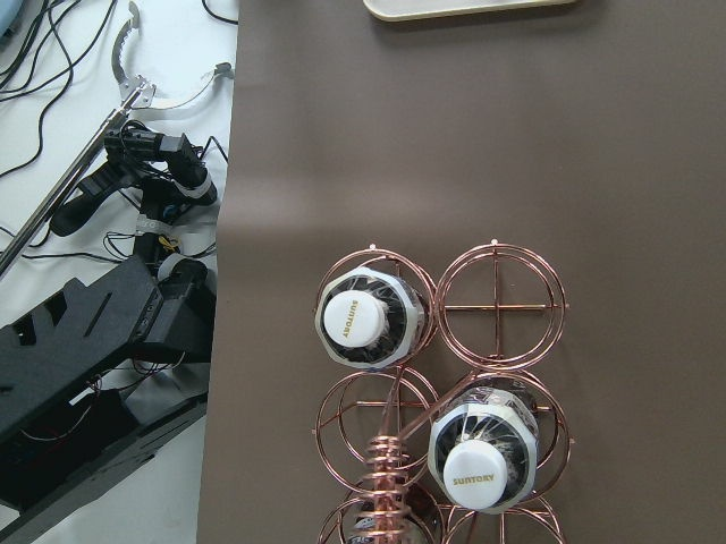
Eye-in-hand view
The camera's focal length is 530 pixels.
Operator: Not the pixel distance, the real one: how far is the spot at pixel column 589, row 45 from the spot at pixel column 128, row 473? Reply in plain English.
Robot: Measured in 3D, the distance from the spot at pixel column 589, row 45 to the spot at pixel column 128, row 473 is 66.2 cm.
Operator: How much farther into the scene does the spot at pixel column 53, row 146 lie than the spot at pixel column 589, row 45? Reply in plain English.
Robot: From the camera, the spot at pixel column 53, row 146 is more distant than the spot at pixel column 589, row 45 by 24.2 cm.
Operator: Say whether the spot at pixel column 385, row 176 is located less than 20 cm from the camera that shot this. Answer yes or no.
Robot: No
